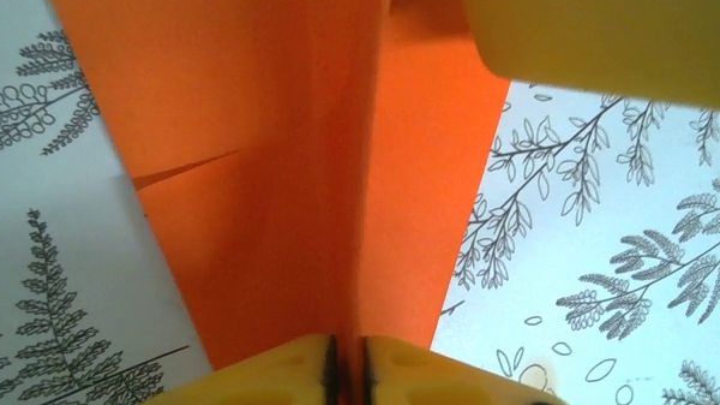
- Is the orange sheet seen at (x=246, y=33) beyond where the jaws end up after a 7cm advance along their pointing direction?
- no
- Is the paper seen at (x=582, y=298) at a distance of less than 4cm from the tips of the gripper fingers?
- no
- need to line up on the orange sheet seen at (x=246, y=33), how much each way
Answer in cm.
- left by 2.1cm / up by 5.8cm
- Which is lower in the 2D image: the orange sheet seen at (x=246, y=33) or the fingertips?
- the fingertips
